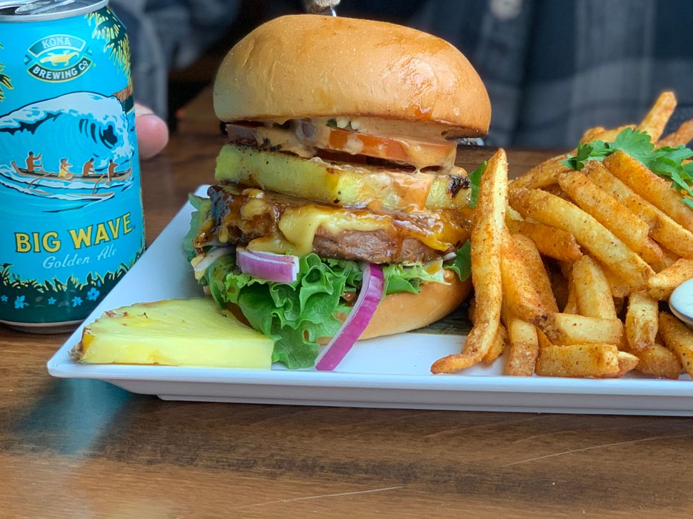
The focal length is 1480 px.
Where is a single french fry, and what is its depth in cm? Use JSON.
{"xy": [484, 267], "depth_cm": 53.4}
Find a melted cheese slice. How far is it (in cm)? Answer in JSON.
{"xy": [344, 220], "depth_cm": 55.0}
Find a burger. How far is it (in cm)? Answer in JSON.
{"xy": [339, 185], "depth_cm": 55.5}
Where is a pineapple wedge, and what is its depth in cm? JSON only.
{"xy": [172, 338], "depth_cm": 51.8}
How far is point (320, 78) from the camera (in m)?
0.547
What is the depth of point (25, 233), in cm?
54.7
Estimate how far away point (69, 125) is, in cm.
54.5
